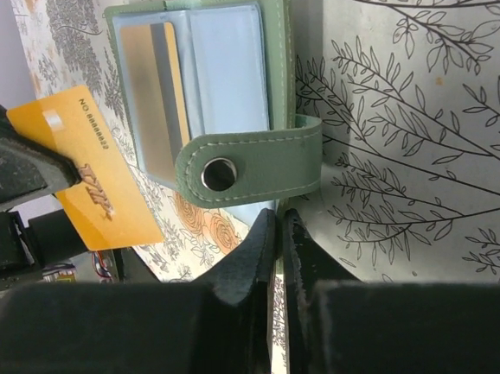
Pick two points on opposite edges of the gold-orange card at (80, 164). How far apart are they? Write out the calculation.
True size ~ 8.4 cm
Edge pixels: (45, 97), (122, 246)
Apparent size = sqrt((122 - 45)**2 + (246 - 97)**2) = 168 px
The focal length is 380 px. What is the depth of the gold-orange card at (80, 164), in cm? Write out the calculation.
Depth = focal length * true size / apparent size = 380 * 8.4 / 168 = 19.0 cm
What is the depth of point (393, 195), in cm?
11.9
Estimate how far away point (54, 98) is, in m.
0.169
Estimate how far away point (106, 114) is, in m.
0.317
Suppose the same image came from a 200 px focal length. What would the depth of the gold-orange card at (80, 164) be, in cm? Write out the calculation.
Depth = focal length * true size / apparent size = 200 * 8.4 / 168 = 10.0 cm
